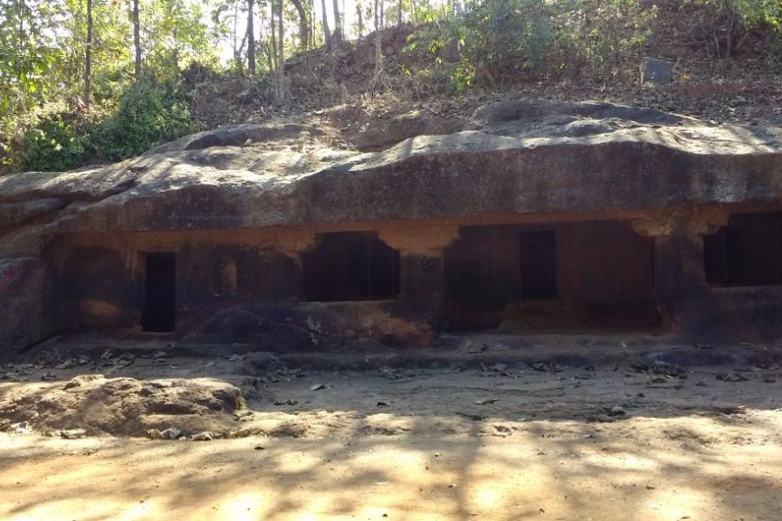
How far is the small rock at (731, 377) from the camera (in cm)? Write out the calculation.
Endpoints: (715, 378), (748, 379)
Real size ≈ 29.8 cm
Size in the image = √((748 - 715)² + (379 - 378)²) = 33 px
Focal length ≈ 750 px
Distance = focal length · real size / size in the image = 750 · 29.8 / 33 = 677.3 cm
